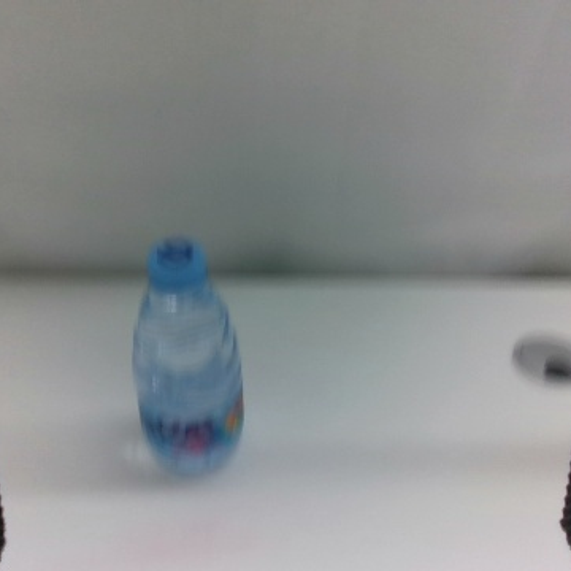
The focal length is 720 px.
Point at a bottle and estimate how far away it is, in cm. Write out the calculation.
Pixel: (189, 383)
Endpoints: (134, 356), (238, 356)
Span in pixels = 238 - 134 = 104 px
Real span ≈ 5.9 cm
Distance = focal length * real span / span in pixels = 720 * 5.9 / 104 = 40.8 cm
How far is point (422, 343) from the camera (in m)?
0.567
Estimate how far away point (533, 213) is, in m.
0.635
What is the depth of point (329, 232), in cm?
64.1
